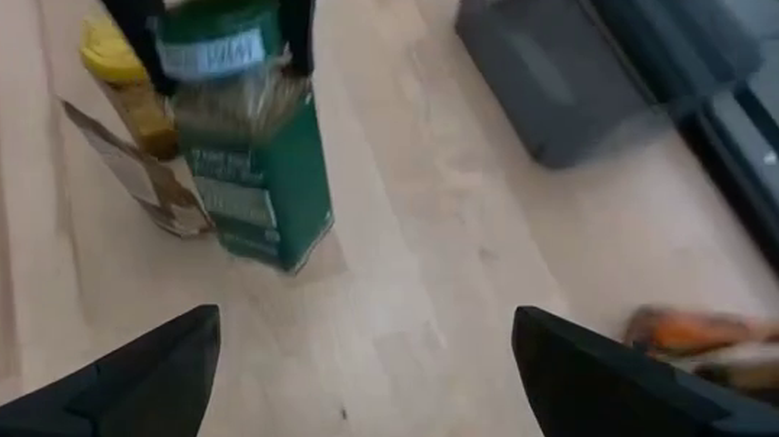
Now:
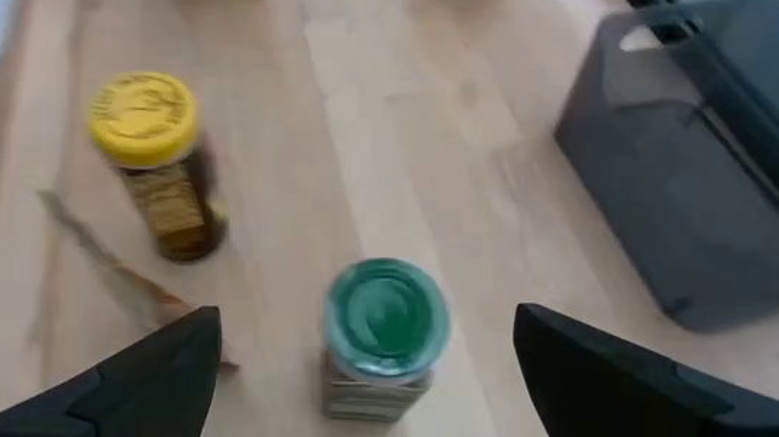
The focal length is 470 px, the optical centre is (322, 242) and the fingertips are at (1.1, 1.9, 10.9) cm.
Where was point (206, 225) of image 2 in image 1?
[176, 127]
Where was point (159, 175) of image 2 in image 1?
[137, 87]
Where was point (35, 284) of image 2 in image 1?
[51, 191]
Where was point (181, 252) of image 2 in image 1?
[162, 153]
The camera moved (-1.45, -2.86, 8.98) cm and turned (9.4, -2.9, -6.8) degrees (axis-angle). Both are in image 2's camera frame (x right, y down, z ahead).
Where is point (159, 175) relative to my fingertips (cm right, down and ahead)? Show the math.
In image 1: (137, 87)
Lens distortion: small, but there's too little parallax to triangulate reliably
Depth ~ 21.8 cm
Right of the camera = (x - centre x) * depth / focal length = (159 - 322) * 21.8 / 470 = -7.6 cm
Down from the camera = (y - centre y) * depth / focal length = (175 - 242) * 21.8 / 470 = -3.1 cm
Offset = (right, down, depth) - fingertips = (-7.6, -3.1, 21.8) - (1.1, 1.9, 10.9) = (-8.7, -5.0, 10.9) cm
Between the fingers? no
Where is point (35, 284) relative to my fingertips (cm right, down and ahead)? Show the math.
In image 1: (51, 191)
Lens distortion: small
Corrected for the turn = (51, 191) rotated by (-9.4, 2.9, 6.8) degrees = (87, 239)
Disparity in x = 87 - 35 = 52 px
Pixels from centre = 87 - 322 = -235 px
Depth = (focal length * move right - pixels from centre * move ahead) / disparity = (470 * (-1.45) - (-235) * 8.98) / 52 = (-681.5 - (-2110.3)) / 52 = 1428.8 / 52 = 27.5 cm
Right of the camera = (x - centre x) * depth / focal length = (35 - 322) * 27.5 / 470 = -16.8 cm
Down from the camera = (y - centre y) * depth / focal length = (284 - 242) * 27.5 / 470 = 2.5 cm
Offset = (right, down, depth) - fingertips = (-16.8, 2.5, 27.5) - (1.1, 1.9, 10.9) = (-17.9, 0.6, 16.6) cm
Between the fingers? no
